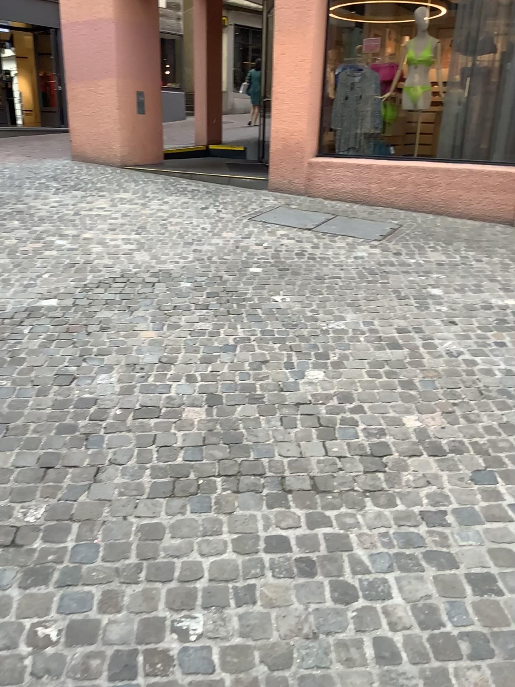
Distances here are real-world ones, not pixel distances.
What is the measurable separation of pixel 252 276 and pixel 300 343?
1087 millimetres

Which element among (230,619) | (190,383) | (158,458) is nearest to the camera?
(230,619)

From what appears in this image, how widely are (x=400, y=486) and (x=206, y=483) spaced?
0.75 m

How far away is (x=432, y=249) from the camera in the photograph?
4.92 m

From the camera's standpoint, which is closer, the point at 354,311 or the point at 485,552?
the point at 485,552

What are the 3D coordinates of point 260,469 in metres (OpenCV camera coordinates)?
(0.02, 0.54, 2.29)

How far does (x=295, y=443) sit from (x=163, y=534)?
0.72 metres

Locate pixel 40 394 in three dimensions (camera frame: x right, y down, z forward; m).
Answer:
(-1.05, 0.28, 2.76)

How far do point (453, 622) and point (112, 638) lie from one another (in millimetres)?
982

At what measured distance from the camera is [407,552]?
6.23ft

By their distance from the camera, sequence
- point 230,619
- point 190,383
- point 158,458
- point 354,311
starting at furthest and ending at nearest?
point 354,311, point 190,383, point 158,458, point 230,619

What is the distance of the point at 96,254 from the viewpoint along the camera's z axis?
15.2 ft

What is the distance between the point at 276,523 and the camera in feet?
6.62

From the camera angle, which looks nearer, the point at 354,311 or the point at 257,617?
the point at 257,617

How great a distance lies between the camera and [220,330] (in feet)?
11.1

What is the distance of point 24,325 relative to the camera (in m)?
3.47

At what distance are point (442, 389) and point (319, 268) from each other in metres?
1.79

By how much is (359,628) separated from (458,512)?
2.10 ft

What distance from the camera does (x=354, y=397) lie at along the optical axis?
2.76 m

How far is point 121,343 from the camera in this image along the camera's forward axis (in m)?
3.24

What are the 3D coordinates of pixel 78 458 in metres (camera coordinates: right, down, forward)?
(-0.73, 0.50, 2.34)

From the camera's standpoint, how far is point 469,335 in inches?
132

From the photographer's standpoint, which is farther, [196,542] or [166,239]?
[166,239]
